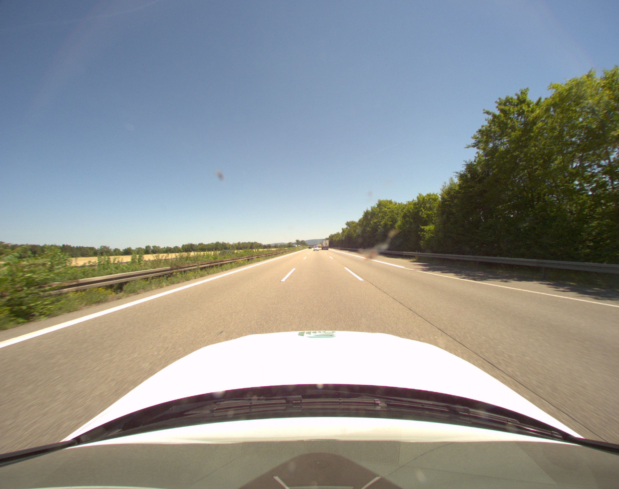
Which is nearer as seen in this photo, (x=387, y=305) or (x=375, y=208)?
(x=387, y=305)

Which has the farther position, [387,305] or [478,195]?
[478,195]

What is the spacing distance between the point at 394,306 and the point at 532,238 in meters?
11.8

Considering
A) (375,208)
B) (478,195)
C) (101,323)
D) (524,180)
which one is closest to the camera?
(101,323)

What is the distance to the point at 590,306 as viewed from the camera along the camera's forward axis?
17.6ft

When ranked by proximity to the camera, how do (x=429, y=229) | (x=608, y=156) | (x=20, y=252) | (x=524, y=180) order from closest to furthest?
(x=20, y=252) → (x=608, y=156) → (x=524, y=180) → (x=429, y=229)

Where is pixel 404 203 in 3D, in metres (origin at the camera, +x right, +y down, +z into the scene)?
(14.78, -6.39, 37.60)

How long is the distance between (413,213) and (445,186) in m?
6.97

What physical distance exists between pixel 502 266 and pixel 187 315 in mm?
15881

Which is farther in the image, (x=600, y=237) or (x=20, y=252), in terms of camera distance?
(x=600, y=237)

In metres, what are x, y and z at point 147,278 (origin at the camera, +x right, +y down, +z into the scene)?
(-6.71, 1.39, 9.33)

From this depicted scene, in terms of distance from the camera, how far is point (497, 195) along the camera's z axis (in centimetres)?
1306

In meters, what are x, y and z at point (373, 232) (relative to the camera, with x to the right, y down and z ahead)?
(11.39, -1.92, 44.14)

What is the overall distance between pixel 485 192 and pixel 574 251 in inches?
296

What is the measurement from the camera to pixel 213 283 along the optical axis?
9.96 m

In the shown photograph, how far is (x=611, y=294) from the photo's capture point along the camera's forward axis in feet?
21.3

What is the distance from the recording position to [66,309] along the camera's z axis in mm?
5757

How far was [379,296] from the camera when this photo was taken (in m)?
6.81

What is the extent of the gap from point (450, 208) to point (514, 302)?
1503cm

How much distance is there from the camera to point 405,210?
95.9 ft

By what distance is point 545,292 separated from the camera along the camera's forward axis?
6944 millimetres

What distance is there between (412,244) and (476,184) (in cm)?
1257

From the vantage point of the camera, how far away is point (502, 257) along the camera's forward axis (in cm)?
1361
